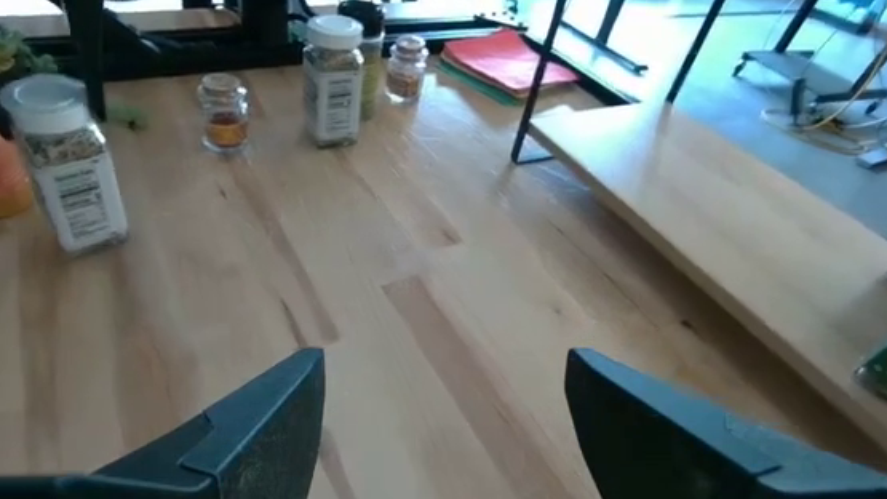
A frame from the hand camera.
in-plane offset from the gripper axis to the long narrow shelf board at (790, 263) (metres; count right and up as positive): 0.282, -0.067
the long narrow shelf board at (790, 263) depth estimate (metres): 0.385
